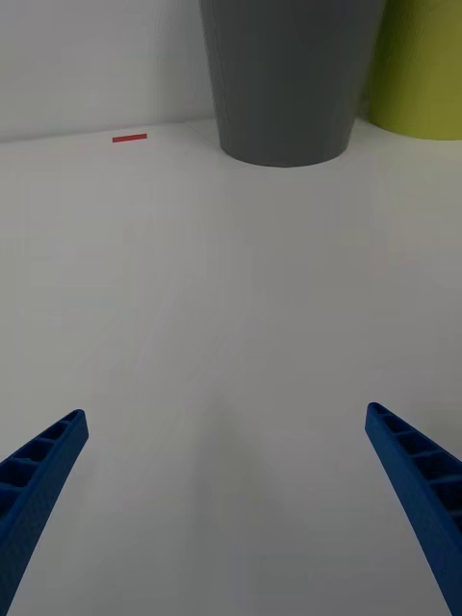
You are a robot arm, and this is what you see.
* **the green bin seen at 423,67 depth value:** 40.8 cm
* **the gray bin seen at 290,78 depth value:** 35.0 cm
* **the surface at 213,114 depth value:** 53.9 cm
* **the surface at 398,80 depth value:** 43.6 cm
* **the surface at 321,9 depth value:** 30.9 cm
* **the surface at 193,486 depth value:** 17.1 cm
